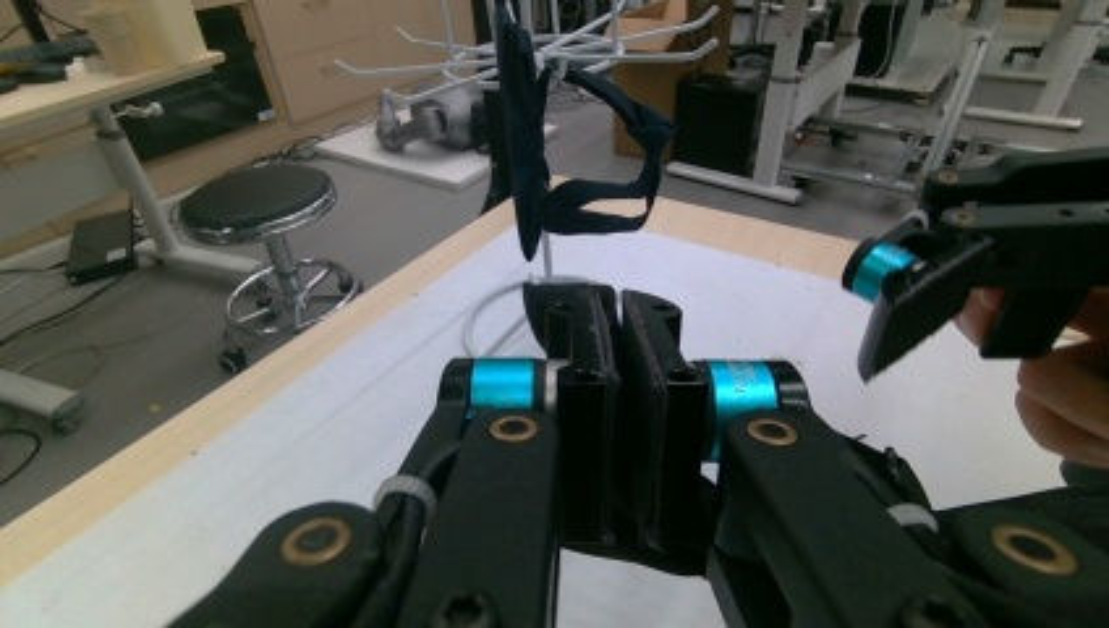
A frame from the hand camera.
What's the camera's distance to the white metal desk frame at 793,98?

Around 186.2 cm.

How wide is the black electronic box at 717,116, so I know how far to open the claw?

Around 29.0 cm.

